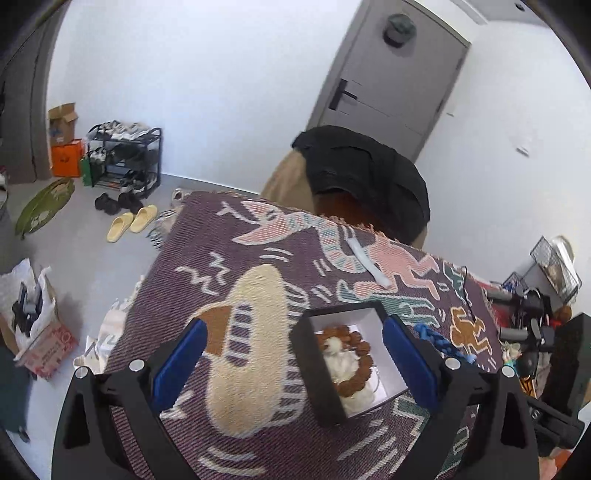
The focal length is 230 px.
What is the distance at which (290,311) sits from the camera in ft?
0.926

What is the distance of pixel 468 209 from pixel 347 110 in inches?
39.76

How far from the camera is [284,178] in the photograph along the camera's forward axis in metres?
0.562

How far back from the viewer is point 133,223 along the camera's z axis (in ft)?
3.866

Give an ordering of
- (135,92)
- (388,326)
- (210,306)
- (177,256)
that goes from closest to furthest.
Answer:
(388,326)
(210,306)
(177,256)
(135,92)

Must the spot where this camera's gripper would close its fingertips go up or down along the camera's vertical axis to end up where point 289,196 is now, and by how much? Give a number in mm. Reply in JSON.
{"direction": "up", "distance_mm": 174}

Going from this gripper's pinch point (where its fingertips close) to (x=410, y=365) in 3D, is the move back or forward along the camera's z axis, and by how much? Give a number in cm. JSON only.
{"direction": "back", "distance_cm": 5.2}

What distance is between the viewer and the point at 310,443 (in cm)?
16.6

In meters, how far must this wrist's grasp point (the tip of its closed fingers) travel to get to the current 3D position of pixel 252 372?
0.126

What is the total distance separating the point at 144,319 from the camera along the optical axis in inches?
7.55

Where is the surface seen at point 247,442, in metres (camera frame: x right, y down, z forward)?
(-0.044, 0.175, 0.151)

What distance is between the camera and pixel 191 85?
110.3 cm

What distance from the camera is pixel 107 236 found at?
103.6cm

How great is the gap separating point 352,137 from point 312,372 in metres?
0.600

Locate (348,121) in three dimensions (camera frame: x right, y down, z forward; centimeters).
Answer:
(37.1, -91.4, 135.8)

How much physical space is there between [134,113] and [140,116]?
65 mm

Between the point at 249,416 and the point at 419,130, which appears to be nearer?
the point at 249,416

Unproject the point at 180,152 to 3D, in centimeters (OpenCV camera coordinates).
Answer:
(-88.0, -76.5, 145.2)

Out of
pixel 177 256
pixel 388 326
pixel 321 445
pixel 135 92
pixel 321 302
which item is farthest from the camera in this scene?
pixel 135 92

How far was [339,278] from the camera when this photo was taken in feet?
1.174

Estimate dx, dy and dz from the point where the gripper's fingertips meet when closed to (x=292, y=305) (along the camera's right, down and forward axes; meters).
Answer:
(-0.004, 0.034, 0.159)

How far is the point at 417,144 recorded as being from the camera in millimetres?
1449

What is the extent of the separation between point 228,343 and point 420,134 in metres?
1.862

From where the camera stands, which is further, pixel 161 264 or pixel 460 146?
pixel 460 146

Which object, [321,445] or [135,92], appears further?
[135,92]

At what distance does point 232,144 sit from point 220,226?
1376 mm

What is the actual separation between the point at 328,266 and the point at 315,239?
0.058m
